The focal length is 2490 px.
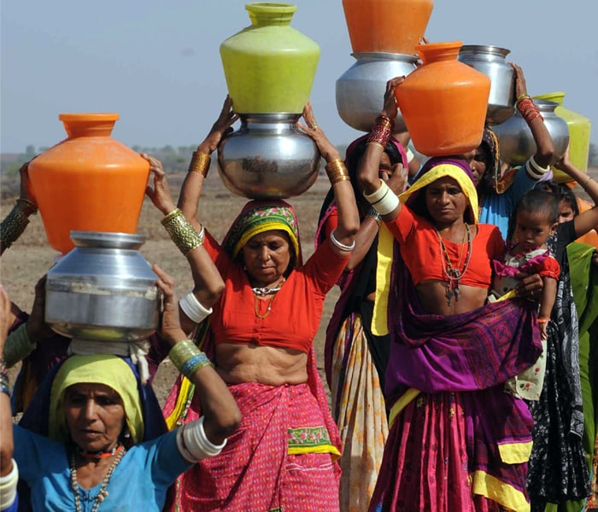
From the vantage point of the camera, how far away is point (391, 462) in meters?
11.5

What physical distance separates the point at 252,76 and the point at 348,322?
297 centimetres

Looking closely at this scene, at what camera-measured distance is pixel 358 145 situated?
42.8 ft

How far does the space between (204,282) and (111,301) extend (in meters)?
2.24

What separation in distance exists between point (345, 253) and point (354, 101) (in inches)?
85.0

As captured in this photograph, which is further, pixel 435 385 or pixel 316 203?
pixel 316 203

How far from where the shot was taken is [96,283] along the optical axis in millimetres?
7453

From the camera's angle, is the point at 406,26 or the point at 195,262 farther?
the point at 406,26

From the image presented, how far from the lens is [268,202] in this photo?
420 inches

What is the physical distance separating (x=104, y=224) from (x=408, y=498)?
124 inches

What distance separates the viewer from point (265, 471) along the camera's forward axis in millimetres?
10148

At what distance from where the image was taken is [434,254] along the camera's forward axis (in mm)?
11305

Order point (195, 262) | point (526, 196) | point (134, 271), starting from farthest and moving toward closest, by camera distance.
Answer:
point (526, 196), point (195, 262), point (134, 271)

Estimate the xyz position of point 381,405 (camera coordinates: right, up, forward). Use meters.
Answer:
(0.42, -0.77, 12.79)

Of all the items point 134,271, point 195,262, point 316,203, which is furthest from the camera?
point 316,203

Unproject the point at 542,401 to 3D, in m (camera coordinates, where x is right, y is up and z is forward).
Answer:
(1.26, -0.76, 12.94)

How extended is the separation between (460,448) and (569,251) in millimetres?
2630

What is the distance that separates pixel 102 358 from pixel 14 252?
1302 inches

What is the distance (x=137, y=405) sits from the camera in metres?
7.98

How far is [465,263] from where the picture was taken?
11.3 m

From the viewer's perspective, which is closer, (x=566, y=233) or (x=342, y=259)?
(x=342, y=259)

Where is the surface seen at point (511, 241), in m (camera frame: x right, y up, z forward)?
(1.00, 0.07, 11.70)

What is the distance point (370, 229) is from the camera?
473 inches
